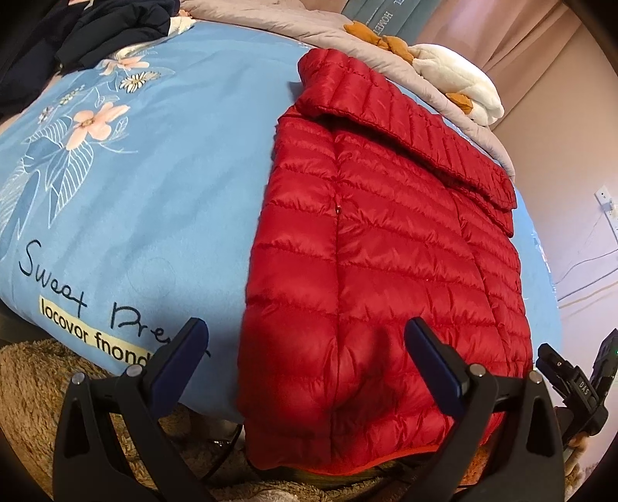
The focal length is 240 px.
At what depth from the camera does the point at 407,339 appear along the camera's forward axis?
106 mm

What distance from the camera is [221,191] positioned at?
16.2 centimetres

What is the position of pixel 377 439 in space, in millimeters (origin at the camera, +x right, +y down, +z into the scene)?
(42, 115, 108)

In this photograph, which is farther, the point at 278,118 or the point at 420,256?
the point at 278,118

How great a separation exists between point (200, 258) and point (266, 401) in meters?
0.090

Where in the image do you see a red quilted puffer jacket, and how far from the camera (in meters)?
(386, 251), 0.160 meters

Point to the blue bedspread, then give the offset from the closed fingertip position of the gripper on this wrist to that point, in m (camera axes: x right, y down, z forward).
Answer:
(174,173), offset (-0.103, -0.095, 0.022)

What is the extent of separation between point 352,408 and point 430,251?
0.439 ft

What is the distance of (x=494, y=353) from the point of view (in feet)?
0.451

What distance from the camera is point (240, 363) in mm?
112

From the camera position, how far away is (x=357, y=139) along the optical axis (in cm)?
22.2

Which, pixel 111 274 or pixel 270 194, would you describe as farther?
pixel 270 194

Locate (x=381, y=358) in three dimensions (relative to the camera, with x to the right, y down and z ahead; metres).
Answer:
(0.041, 0.060, 0.121)

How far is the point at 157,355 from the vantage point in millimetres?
69

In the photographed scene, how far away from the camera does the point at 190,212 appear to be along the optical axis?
0.145 meters

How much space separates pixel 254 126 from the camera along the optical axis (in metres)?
0.211

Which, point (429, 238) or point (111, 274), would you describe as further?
point (429, 238)

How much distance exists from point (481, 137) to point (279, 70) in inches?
32.40

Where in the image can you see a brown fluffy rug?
(34,397)

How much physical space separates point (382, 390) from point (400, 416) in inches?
1.18
